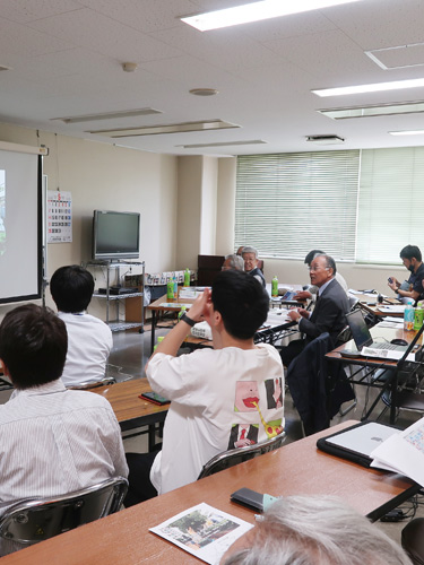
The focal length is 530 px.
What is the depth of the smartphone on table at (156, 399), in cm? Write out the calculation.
Opposite edges: (142, 393), (169, 403)
Actual size ≈ 13.6 cm
Apparent size = √((169 - 142)² + (403 - 393)²) = 29 px
Distance from the camera = focal length × actual size / apparent size = 530 × 13.6 / 29 = 248.6 cm
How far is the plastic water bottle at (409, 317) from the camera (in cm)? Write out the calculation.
Opposite edges: (409, 304), (407, 331)
Actual size ≈ 23.7 cm
Apparent size = √((409 - 407)² + (331 - 304)²) = 27 px
Distance from the camera = focal length × actual size / apparent size = 530 × 23.7 / 27 = 465.2 cm
